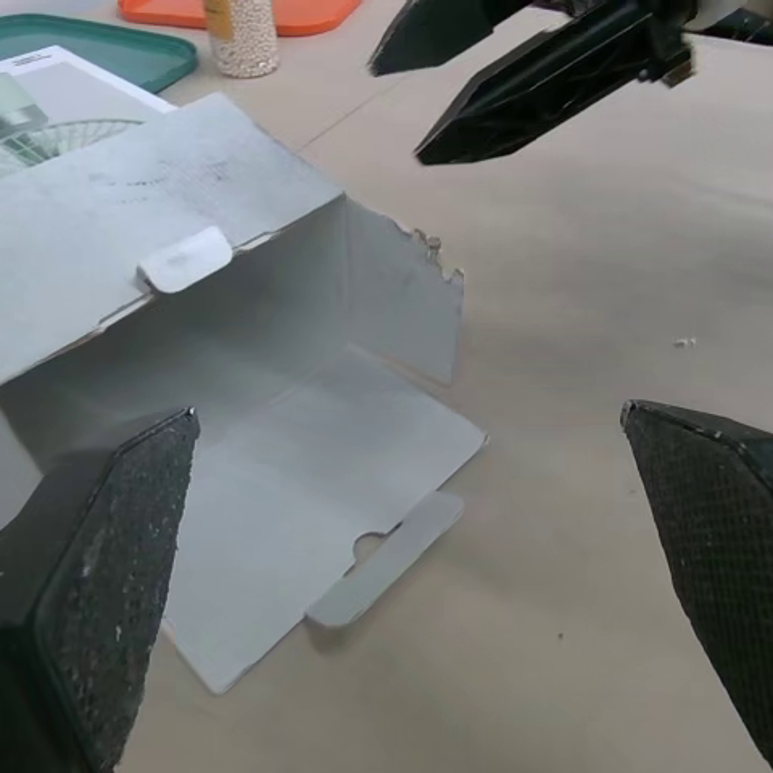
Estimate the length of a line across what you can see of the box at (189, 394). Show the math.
True size ~ 19.9 cm
Opposite edges: (97, 145), (280, 637)
Size in the image = sqrt((280 - 97)**2 + (637 - 145)**2) = 525 px
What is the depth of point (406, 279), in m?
0.255
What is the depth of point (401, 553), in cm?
23.2
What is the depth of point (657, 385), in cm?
28.9
